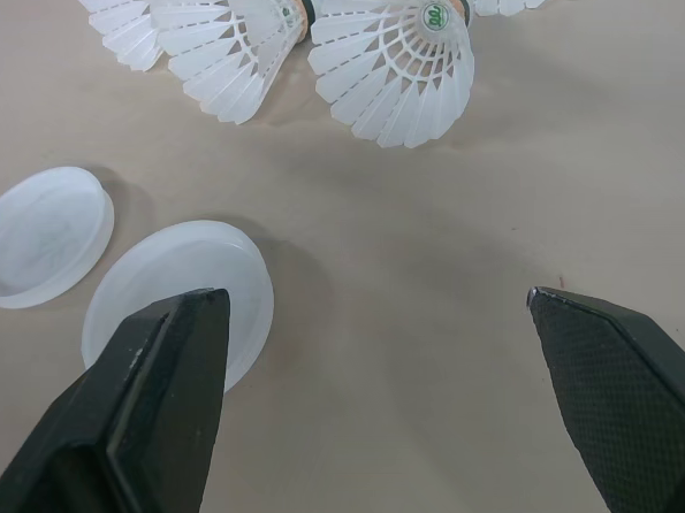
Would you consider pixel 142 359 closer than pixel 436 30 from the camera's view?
Yes

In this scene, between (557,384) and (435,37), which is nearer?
(557,384)

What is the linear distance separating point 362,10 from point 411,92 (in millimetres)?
41

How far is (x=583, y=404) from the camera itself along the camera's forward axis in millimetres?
81

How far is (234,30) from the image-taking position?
0.215 m

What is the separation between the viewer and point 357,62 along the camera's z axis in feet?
0.655

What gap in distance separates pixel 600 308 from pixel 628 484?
2.8cm

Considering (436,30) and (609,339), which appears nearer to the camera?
(609,339)

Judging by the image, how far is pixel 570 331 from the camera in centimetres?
8.5

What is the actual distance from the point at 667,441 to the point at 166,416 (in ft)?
0.224

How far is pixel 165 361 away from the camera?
64mm

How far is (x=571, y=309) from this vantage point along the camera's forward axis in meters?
0.084

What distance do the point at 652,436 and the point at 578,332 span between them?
22 mm

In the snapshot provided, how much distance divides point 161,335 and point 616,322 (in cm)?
7.3

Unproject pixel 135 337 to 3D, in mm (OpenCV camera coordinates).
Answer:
(-32, 12, 67)

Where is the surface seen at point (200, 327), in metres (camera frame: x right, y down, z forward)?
(-0.025, 0.012, 0.078)

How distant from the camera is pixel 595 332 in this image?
0.076 m

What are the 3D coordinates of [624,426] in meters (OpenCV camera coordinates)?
(0.044, 0.026, 0.069)

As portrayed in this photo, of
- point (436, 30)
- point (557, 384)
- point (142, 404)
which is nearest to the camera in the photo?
point (142, 404)

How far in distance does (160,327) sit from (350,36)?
0.169 meters

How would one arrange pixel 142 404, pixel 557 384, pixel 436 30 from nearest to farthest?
pixel 142 404 < pixel 557 384 < pixel 436 30

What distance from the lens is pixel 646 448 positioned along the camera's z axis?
64 millimetres

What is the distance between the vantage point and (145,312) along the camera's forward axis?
0.250 feet
